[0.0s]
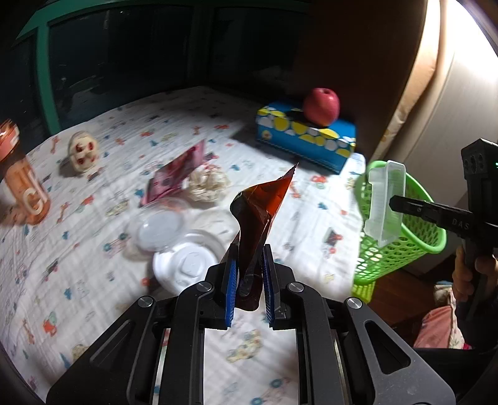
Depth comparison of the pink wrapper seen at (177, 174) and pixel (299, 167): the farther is pixel (299, 167).
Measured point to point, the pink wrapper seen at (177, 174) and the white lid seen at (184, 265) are 13cm apart.
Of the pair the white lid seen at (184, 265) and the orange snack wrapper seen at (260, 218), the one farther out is the white lid.
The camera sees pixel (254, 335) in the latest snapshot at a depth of 18cm.
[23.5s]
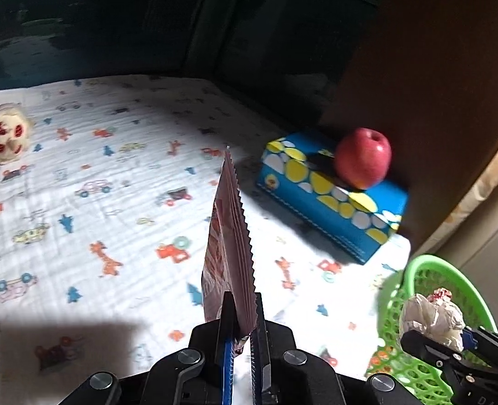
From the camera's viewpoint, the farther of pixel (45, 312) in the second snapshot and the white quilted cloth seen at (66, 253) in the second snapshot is the white quilted cloth seen at (66, 253) in the second snapshot.
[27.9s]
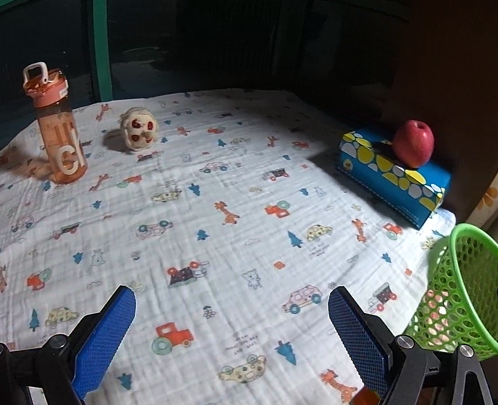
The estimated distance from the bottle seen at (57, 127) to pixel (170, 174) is 23cm.
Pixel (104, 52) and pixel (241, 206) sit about 51cm from each other.
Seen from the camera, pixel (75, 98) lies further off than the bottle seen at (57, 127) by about 17cm.
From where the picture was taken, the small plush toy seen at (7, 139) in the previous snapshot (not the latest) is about 29cm away.
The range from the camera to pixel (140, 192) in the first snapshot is 30cm.
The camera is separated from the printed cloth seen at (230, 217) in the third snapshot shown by 37cm.
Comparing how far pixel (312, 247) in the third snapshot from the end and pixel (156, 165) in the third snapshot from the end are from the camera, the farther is pixel (156, 165) in the third snapshot from the end.
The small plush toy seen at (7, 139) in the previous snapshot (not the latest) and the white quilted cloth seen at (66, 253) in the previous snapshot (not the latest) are 21cm apart.
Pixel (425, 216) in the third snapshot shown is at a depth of 37cm.
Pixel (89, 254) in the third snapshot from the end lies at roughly 20cm from the camera.
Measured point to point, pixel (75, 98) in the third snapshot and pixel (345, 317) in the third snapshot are 70cm apart.
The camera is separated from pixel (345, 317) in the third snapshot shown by 10cm.
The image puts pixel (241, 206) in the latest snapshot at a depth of 39cm.
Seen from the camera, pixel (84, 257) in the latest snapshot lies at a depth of 28cm.
